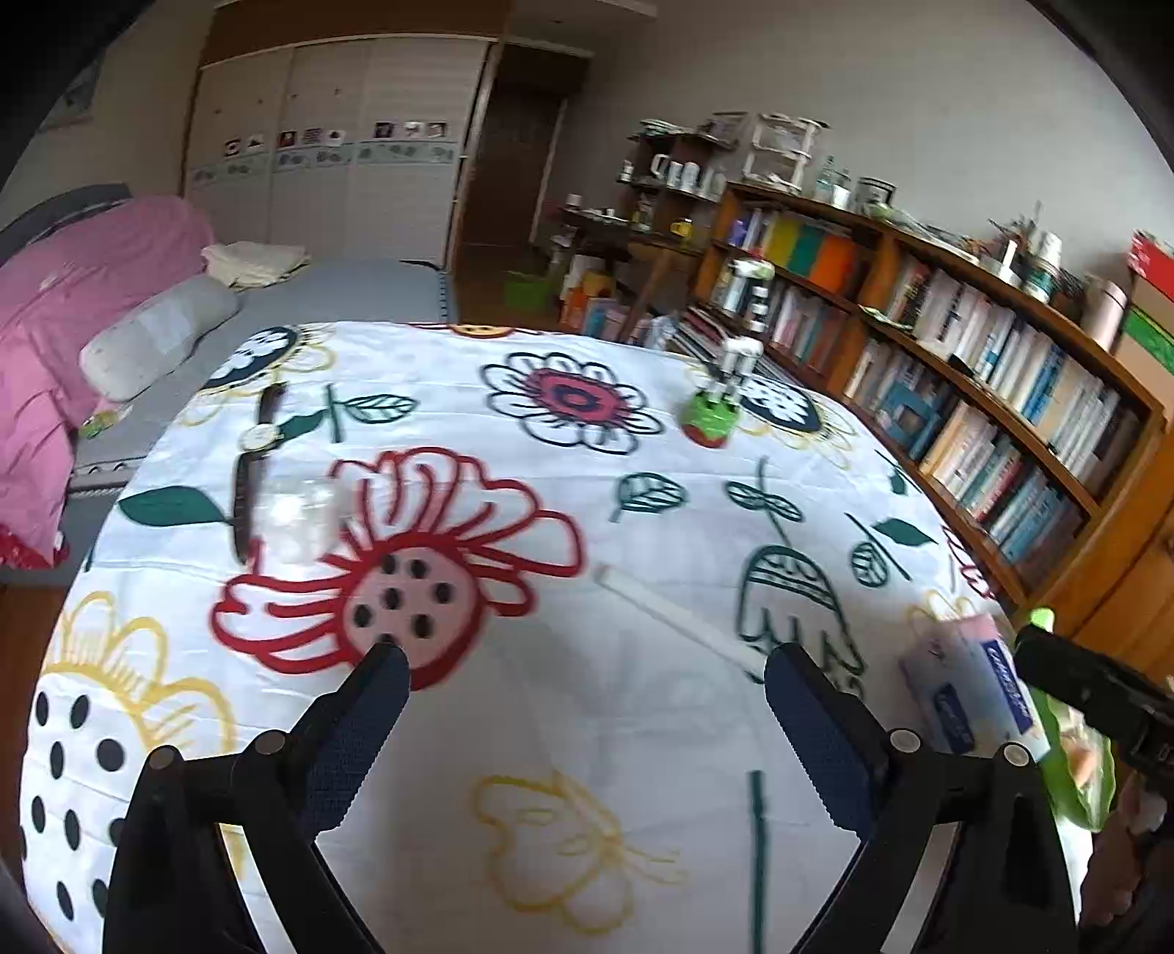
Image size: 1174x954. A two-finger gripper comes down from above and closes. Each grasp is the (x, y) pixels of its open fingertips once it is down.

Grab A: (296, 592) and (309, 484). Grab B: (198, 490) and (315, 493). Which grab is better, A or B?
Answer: A

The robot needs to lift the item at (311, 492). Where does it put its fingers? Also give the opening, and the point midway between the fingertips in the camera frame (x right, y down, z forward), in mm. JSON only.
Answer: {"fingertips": [[236, 531], [376, 520]], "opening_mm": 84, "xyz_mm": [-152, 5, 206]}

